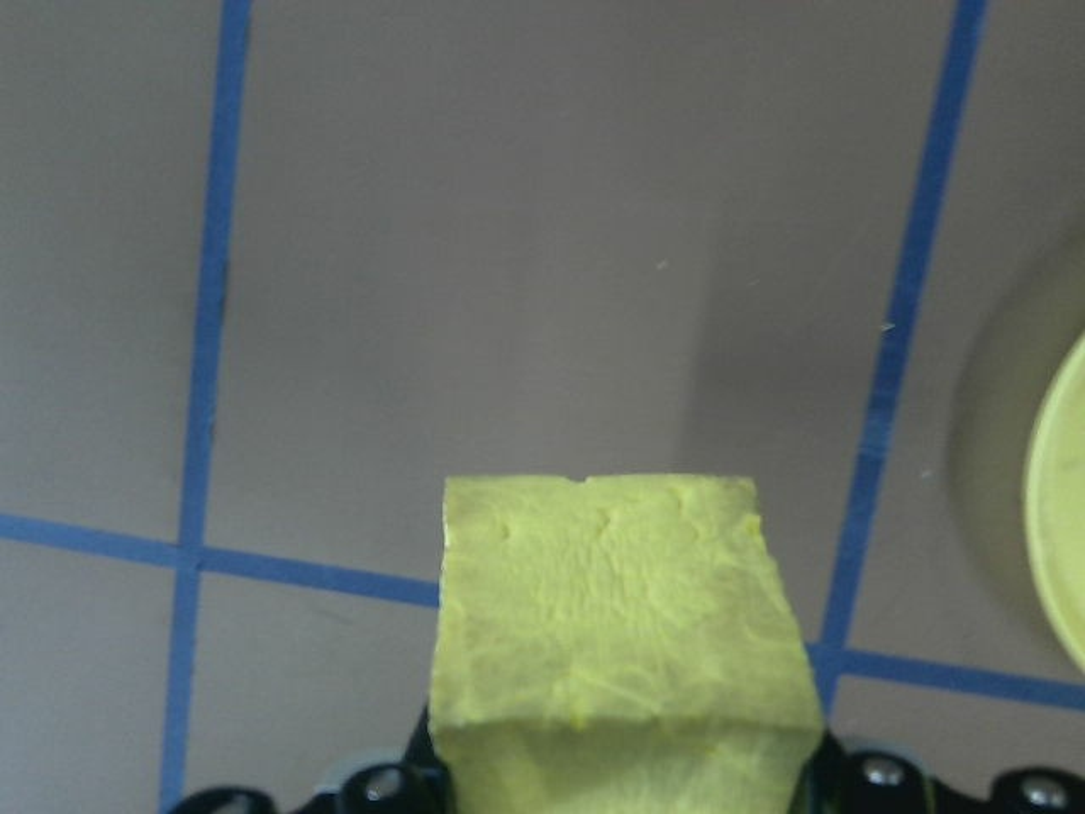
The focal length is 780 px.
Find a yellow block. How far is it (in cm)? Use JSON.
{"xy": [616, 645], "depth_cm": 12.7}
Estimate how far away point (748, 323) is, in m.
0.27
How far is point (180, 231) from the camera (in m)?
0.28
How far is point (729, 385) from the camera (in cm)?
27.2
